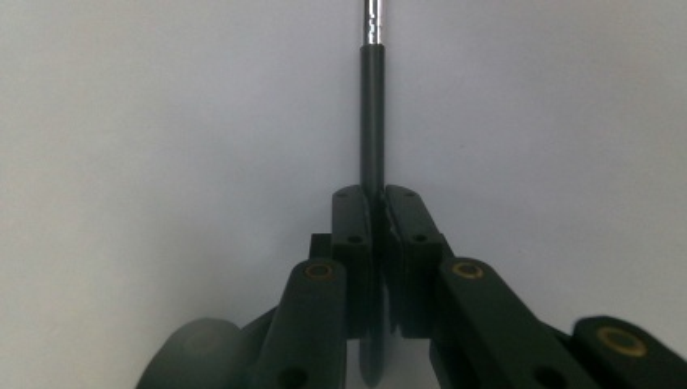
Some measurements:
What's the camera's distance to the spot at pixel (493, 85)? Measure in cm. 11 cm
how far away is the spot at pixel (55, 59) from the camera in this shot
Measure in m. 0.12 m
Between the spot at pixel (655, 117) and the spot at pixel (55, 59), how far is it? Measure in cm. 19 cm
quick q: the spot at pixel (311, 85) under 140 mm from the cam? yes
